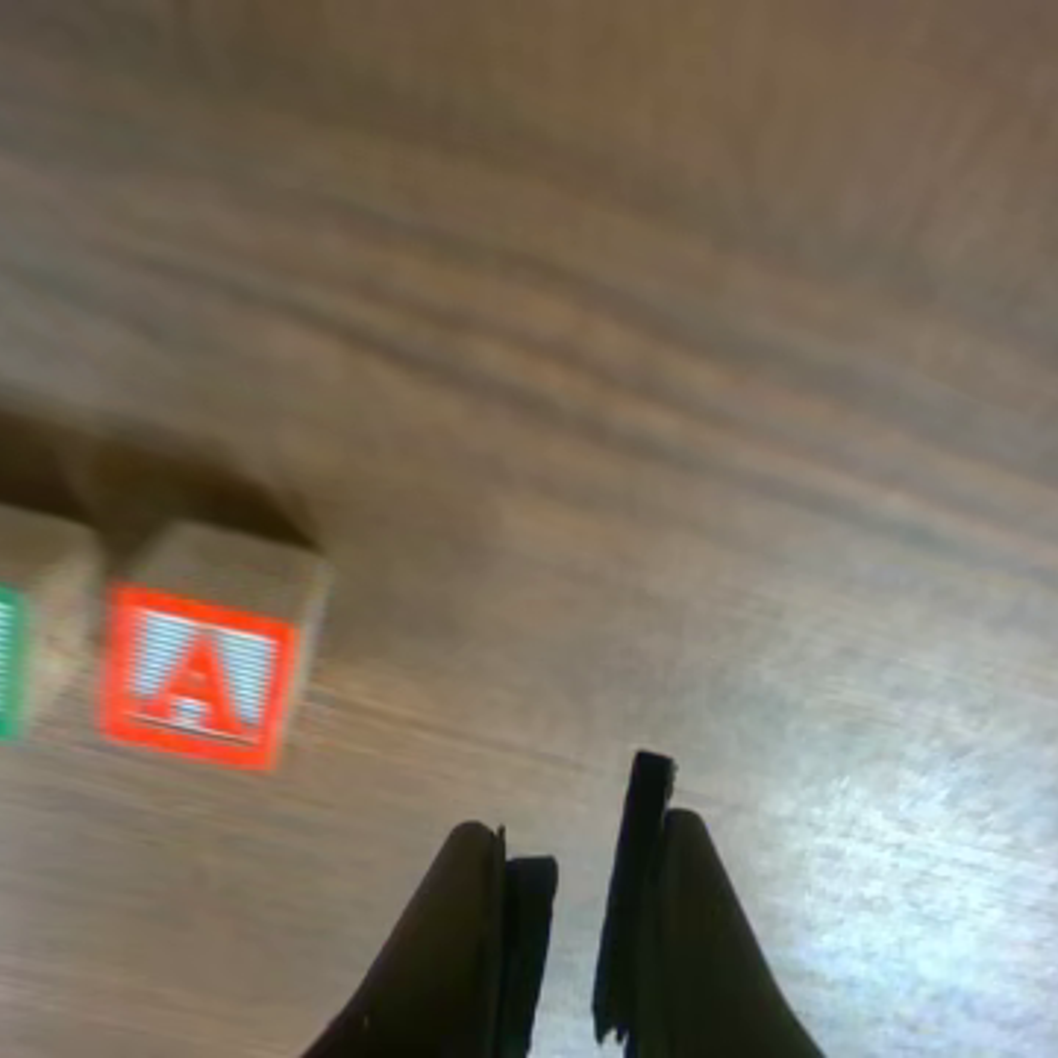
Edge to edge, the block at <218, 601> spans 3 centimetres.
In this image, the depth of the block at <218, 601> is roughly 16 centimetres.
